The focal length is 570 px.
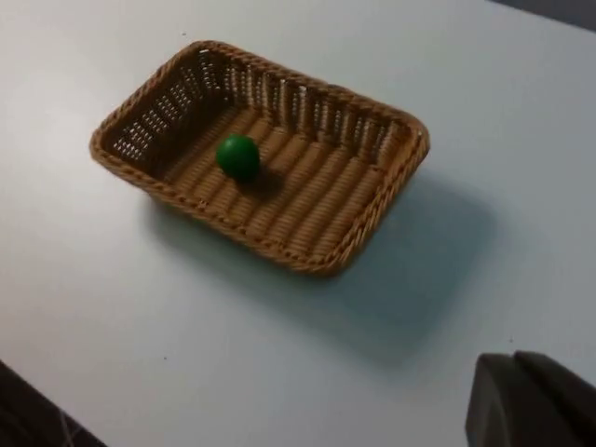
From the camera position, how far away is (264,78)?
23.84 inches

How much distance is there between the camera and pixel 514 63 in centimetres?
64.7

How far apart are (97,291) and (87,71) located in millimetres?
308

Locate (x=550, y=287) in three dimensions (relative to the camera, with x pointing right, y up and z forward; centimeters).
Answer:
(22.0, -4.1, 49.8)

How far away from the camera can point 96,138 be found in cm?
57.3

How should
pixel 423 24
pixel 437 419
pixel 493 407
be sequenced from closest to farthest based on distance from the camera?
pixel 493 407
pixel 437 419
pixel 423 24

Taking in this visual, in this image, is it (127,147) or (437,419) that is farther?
(127,147)

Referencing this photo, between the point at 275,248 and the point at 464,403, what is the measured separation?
0.647ft

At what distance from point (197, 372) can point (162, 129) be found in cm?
27.8

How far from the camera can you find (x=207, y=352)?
498mm

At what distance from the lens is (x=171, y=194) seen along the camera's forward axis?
1.744 ft

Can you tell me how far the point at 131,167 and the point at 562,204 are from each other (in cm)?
41.4

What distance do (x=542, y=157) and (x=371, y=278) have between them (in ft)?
0.726

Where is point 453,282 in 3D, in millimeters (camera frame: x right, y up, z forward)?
(140, -38, 508)

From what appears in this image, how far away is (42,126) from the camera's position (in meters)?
0.661

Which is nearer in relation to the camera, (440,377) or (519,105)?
(440,377)

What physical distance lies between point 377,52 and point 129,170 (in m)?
0.324

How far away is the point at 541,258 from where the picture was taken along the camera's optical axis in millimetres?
514

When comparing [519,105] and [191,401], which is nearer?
[191,401]

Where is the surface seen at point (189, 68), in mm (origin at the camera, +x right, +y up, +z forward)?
(-119, 190, 631)

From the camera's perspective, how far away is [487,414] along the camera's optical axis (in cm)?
10.9

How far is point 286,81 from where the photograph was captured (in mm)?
589

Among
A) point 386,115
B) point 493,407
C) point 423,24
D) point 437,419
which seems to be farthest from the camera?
point 423,24
